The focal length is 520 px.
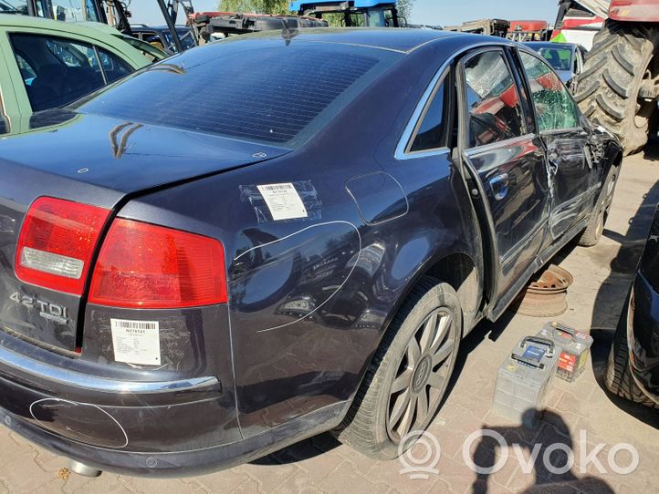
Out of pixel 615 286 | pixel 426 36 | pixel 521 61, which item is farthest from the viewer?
pixel 615 286

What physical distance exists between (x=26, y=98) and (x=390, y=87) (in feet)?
8.88

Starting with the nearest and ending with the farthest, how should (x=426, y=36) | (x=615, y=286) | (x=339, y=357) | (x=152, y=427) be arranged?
(x=152, y=427), (x=339, y=357), (x=426, y=36), (x=615, y=286)

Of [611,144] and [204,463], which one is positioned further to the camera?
[611,144]

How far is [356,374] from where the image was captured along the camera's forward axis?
5.82ft

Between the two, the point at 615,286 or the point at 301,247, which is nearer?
the point at 301,247

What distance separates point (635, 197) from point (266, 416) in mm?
6330

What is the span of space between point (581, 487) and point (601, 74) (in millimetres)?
6141

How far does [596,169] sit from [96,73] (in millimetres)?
3937

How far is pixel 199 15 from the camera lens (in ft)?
31.9

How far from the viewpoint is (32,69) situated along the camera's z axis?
12.0 feet

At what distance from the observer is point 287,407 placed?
1619 mm

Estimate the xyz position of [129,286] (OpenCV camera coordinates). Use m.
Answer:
(-0.52, 0.10, 1.36)

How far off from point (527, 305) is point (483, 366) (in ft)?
2.67

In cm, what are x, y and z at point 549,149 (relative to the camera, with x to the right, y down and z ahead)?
(128, -57, 304)

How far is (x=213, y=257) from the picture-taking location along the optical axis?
1365mm

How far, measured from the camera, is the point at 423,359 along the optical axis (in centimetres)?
222

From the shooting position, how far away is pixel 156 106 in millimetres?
2125

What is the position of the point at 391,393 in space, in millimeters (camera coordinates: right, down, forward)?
(238, 566, 2023)

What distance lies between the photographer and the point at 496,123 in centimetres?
264

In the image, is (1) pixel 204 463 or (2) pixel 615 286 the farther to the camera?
(2) pixel 615 286

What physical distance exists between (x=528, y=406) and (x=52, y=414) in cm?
199

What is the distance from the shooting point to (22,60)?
11.8 ft
